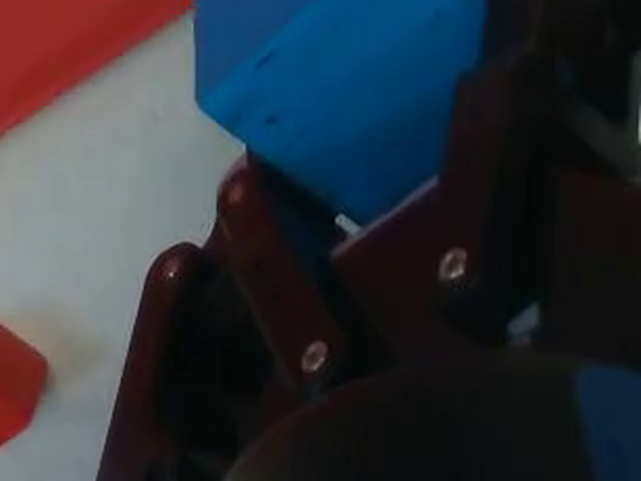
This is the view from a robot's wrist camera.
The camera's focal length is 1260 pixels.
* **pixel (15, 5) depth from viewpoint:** 35 cm
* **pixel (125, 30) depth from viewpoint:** 35 cm
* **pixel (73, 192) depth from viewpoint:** 39 cm
